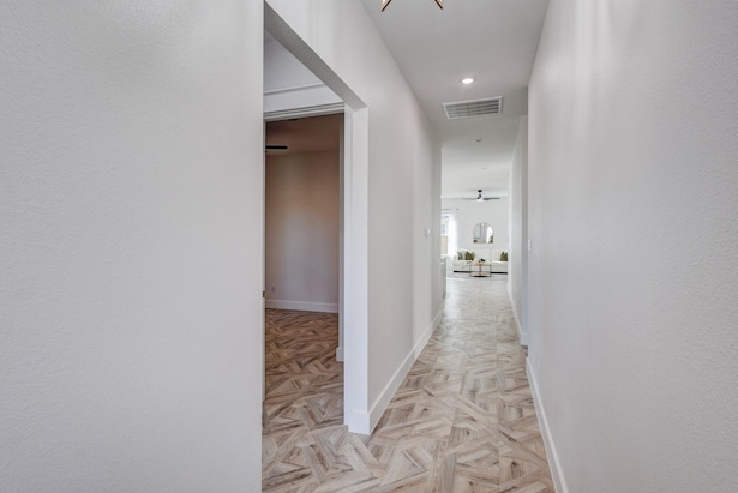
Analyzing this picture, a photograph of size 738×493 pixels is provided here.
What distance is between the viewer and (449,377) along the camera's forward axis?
10.8 feet

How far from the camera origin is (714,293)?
582 millimetres

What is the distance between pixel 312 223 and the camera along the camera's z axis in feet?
21.0

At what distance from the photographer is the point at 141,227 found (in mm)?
858

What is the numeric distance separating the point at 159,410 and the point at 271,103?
2455mm

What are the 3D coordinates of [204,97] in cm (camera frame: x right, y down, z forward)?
(-45, -40, 104)

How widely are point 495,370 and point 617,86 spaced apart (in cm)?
294

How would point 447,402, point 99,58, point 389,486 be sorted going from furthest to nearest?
point 447,402 > point 389,486 > point 99,58

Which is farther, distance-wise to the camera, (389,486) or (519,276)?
(519,276)

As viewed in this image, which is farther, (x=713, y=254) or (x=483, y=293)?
(x=483, y=293)

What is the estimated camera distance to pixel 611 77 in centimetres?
106

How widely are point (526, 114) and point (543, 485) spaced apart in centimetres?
372

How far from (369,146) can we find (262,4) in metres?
1.14

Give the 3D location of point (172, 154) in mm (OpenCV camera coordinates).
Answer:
(-481, -226, 939)

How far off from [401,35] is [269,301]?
5.03 metres

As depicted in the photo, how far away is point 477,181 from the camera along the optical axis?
9.65m

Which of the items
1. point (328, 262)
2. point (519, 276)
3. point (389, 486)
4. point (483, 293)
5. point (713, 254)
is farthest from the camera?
point (483, 293)

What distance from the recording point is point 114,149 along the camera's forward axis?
796mm

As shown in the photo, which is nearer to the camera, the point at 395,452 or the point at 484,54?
the point at 395,452

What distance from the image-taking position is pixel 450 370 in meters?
3.47

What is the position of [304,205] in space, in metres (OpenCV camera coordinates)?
(-1.08, -0.68, 6.43)

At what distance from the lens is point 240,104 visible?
119 centimetres

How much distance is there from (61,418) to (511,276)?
7.02 metres
